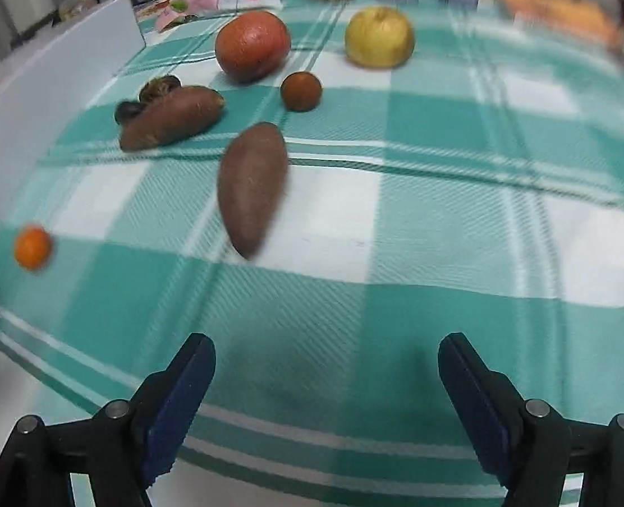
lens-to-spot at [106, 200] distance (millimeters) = 221
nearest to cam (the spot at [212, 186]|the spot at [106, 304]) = spot at [106, 304]
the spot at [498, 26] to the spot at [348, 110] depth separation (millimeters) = 101
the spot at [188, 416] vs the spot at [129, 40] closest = spot at [188, 416]
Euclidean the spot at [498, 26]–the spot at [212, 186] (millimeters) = 432
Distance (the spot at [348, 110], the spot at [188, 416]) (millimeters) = 226
